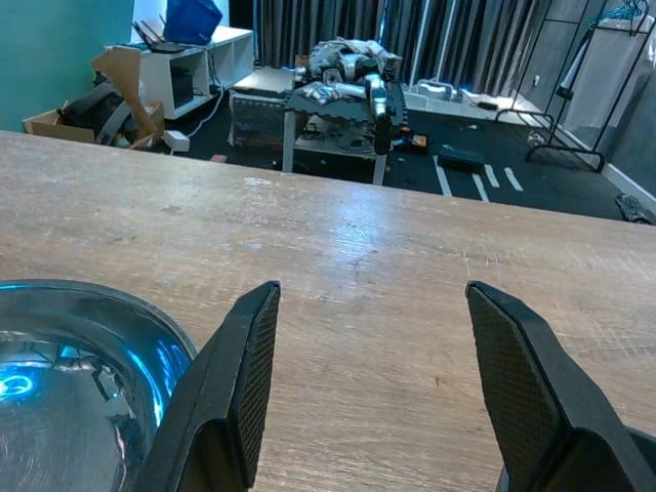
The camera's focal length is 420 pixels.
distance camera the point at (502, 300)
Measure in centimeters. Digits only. 9.3
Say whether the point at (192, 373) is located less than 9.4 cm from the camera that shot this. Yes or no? Yes.
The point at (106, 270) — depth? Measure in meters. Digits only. 0.309
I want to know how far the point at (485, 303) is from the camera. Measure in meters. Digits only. 0.098
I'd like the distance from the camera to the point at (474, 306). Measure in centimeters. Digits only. 10.7
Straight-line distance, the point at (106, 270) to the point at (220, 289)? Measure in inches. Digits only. 3.5
